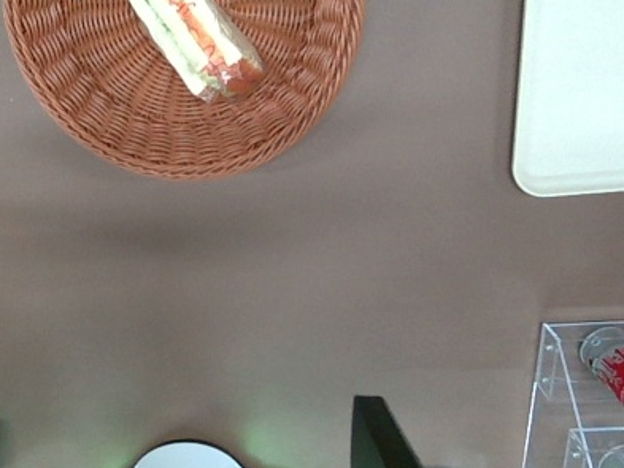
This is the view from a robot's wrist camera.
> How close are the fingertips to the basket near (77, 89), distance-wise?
436 mm
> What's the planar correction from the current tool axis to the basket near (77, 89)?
115 mm left, then 92 mm up
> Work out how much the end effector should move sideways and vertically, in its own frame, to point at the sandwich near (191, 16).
9 mm left, then 144 mm up
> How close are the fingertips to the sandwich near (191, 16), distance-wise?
355 mm
